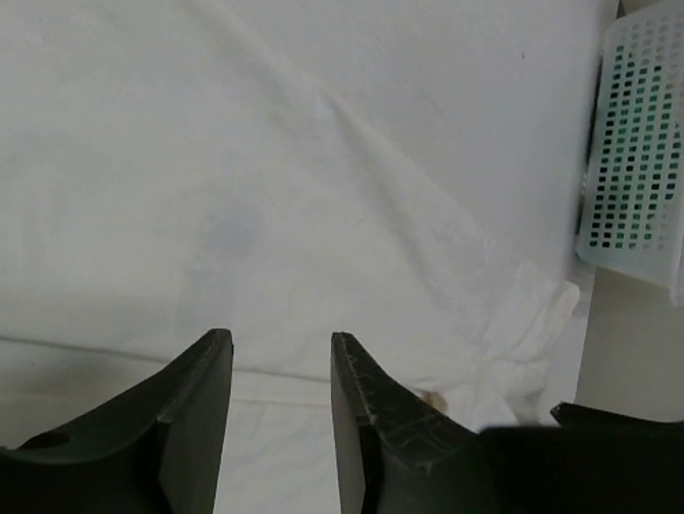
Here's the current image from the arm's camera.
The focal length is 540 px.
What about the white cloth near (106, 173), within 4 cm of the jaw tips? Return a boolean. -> false
